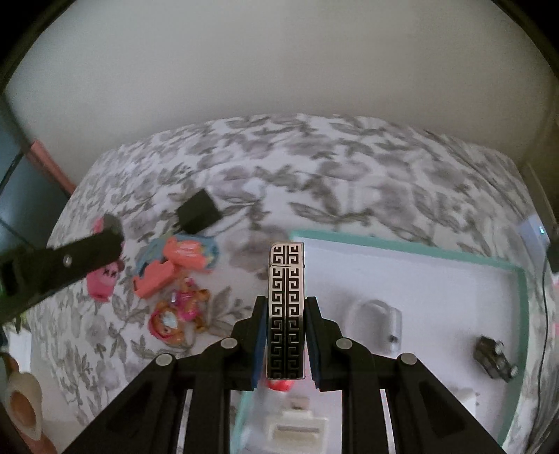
Tell me the distance from the camera to the point at (407, 332). Report lengths in mm. Format: JSON

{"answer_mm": 167}

Tell me the distance from the viewpoint to the teal-rimmed white box near (411, 246). Report lengths in mm. Format: JSON

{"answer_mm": 179}

Tell me the distance from the camera to the white watch near (379, 321). Report lengths in mm. Format: JSON

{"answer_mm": 177}

Where along the depth axis is the black charger near (198, 211), counting from the camera (mm)? Format: JSON

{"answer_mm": 246}

In three-dimensional space, how far apart are the white watch near (379, 321) and the black charger near (198, 211) (mm)? Format: JSON

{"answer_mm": 234}

Which one is deeper in the image, the point at (386, 90) or the point at (342, 318)? Format: JSON

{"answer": "point at (386, 90)"}

Along the viewing direction, how far away is the point at (400, 115) (mm)? Format: JSON

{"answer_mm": 326}

